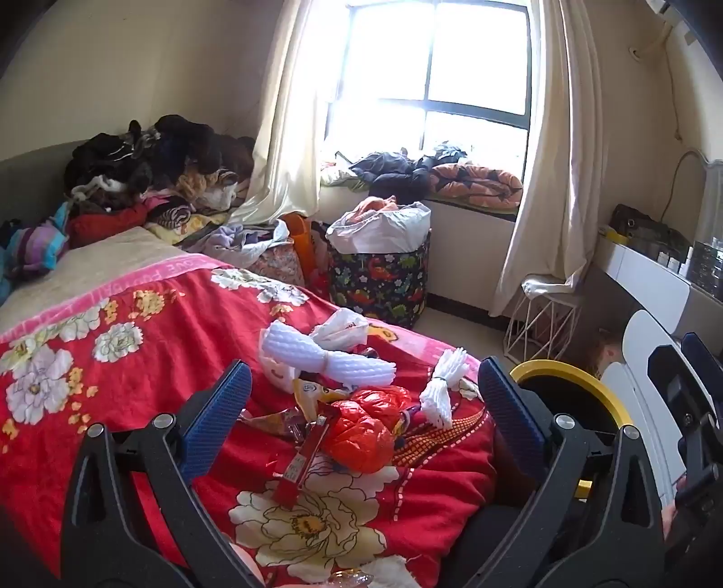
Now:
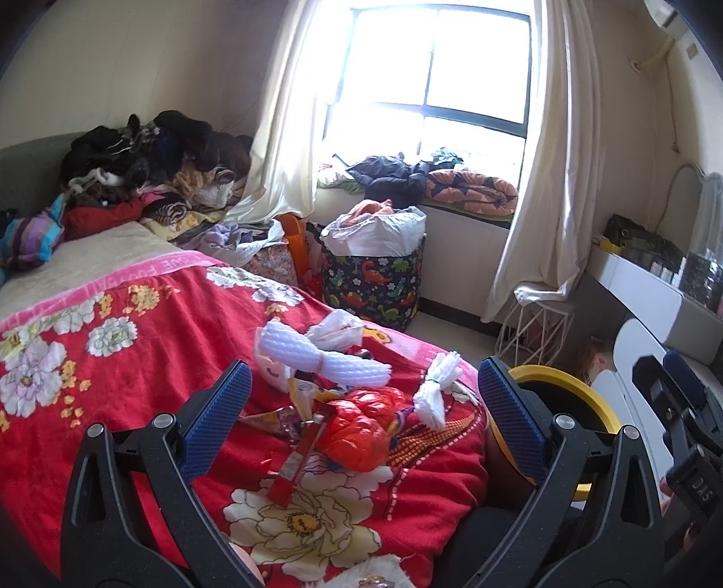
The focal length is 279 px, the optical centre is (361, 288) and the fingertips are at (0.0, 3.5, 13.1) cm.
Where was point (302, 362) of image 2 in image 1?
[307, 363]
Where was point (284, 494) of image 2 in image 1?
[288, 496]
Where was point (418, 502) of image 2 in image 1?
[424, 502]
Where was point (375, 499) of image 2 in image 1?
[381, 500]
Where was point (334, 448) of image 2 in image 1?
[337, 450]
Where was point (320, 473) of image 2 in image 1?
[325, 474]
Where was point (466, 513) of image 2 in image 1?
[474, 512]
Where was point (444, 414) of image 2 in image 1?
[451, 412]
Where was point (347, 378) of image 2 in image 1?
[351, 377]
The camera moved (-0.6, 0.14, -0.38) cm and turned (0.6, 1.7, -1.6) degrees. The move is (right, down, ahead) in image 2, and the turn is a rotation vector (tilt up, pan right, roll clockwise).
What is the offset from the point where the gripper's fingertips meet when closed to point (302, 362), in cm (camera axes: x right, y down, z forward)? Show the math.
Same point in image 1: (307, 363)
Lens distortion: small
With the camera's turn undone = (307, 363) rotated by (-0.6, -1.7, 1.6) degrees = (296, 365)
Disparity in x = 296 − 302 = -6 px, too small to triangulate
Depth by eye ≈ 29.3 cm
Right of the camera ≈ -6.4 cm
Down from the camera ≈ 8.1 cm
Offset = (right, down, depth) − fingertips = (-6.4, 8.1, 29.3) − (0.0, 3.5, 13.1) = (-6.4, 4.6, 16.2) cm
If I closed now, would that point be between the fingertips? no
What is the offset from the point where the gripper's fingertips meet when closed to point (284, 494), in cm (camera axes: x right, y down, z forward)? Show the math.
Same point in image 1: (288, 496)
Lens distortion: large, but it has little effect on this depth
With the camera's turn undone = (288, 496) rotated by (-0.6, -1.7, 1.6) degrees = (273, 500)
Disparity in x = 273 − 284 = -11 px
Pixels from centre = 273 − 361 = -88 px
Depth = (focal length × move right − pixels from centre × move ahead) / disparity = (279 × (-0.6) − (-88) × (-0.38)) / (-11) = (-167.4 − 33.44) / (-11) = -200.84 / (-11) = 18.3 cm
Right of the camera ≈ -6.5 cm
Down from the camera ≈ 17.6 cm
Offset = (right, down, depth) − fingertips = (-6.5, 17.6, 18.3) − (0.0, 3.5, 13.1) = (-6.5, 14.1, 5.2) cm
If I closed now, would that point be between the fingertips? no
